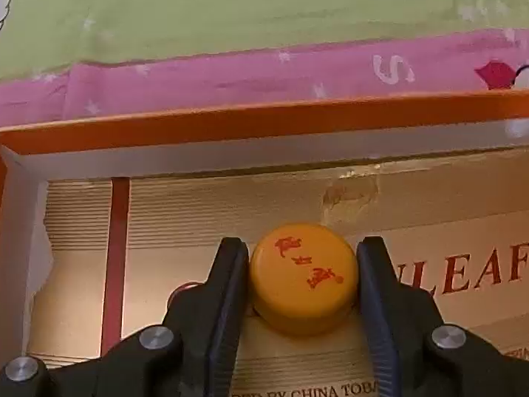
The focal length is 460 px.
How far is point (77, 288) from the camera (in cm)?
12.0
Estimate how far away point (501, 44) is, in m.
0.18
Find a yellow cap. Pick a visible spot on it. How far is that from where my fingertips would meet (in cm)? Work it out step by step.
Where the fingertips would meet: pixel (304, 252), depth ~ 13.1 cm
Yellow cap: pixel (302, 265), depth ~ 11.4 cm
Forward = object depth - fingertip depth = 11.4 - 13.1 = -1.7 cm
Right of the fingertips ~ 0.0 cm
Down from the fingertips ~ -0.1 cm
Straight-line distance = sqrt(forward**2 + right**2 + down**2) = sqrt((-1.7)**2 + 0.0**2 + (-0.1)**2) = 1.7 cm
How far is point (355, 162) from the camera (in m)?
0.15
